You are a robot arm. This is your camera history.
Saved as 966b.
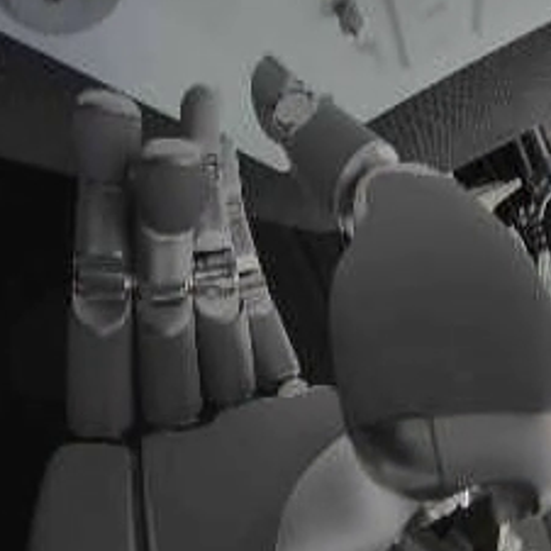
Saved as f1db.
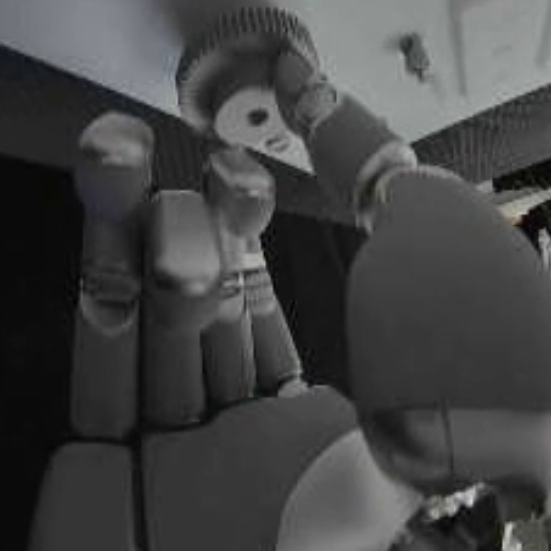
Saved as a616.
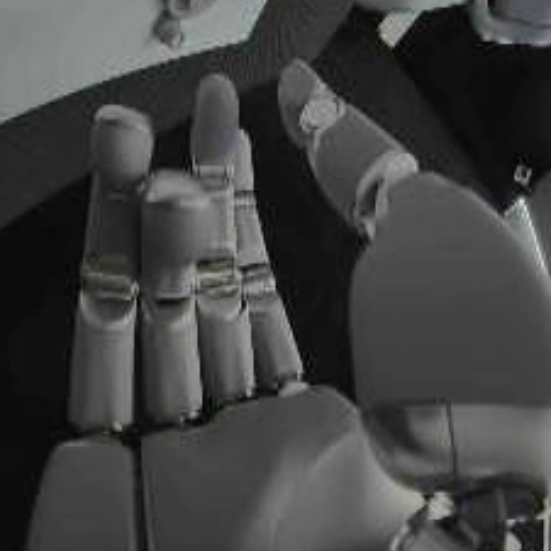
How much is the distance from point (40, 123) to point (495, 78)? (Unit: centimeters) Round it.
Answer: 273 centimetres
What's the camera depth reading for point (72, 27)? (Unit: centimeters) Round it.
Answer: 15 centimetres
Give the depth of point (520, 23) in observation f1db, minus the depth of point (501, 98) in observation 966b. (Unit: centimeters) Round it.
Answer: -22 centimetres
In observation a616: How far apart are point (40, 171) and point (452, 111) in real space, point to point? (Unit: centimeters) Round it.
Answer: 270 centimetres
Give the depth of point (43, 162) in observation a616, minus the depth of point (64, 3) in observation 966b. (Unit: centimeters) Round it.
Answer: 12 centimetres
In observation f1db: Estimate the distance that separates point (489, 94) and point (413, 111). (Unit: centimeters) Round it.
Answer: 7 centimetres
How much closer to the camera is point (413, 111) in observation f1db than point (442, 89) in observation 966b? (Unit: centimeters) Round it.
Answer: 6 centimetres
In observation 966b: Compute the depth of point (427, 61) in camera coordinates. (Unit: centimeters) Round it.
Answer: 23 centimetres
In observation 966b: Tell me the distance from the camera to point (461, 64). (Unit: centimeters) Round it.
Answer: 25 centimetres
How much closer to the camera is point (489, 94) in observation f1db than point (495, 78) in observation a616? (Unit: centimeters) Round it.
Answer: 169 centimetres
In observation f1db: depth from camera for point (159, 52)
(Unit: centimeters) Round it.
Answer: 13 centimetres
